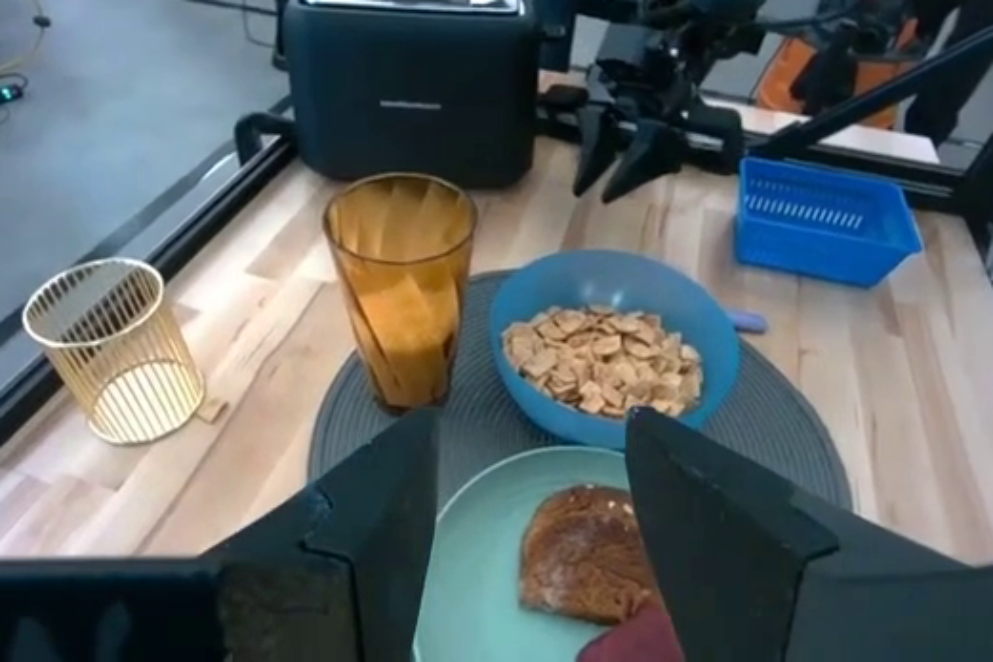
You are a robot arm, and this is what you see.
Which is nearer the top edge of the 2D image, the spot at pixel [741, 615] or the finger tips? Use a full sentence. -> The finger tips are closer to the top edge than the spot at pixel [741, 615].
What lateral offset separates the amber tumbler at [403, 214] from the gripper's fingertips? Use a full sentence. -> With respect to the gripper tips, the lateral displacement of the amber tumbler at [403, 214] is 0.060m left.
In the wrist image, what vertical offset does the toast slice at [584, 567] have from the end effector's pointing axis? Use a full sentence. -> In the eye-in-hand camera, the up/down gap between the gripper's aim and the toast slice at [584, 567] is 0.197m down.
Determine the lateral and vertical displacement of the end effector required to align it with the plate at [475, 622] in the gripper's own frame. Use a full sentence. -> In the gripper's own frame, pointing the fingers straight at the plate at [475, 622] calls for a shift of 0.012m left and 0.219m down.
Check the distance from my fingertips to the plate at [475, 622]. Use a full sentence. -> The gap between the jaw tips and the plate is about 0.277m.
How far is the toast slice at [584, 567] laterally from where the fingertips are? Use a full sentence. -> The lateral move that lines the hand up with the toast slice at [584, 567] is 0.050m right.
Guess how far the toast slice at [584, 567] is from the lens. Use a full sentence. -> The z-distance from the camera to the toast slice at [584, 567] is 0.355m.
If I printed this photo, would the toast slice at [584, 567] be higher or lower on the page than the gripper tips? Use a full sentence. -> The toast slice at [584, 567] is lower in the photo.
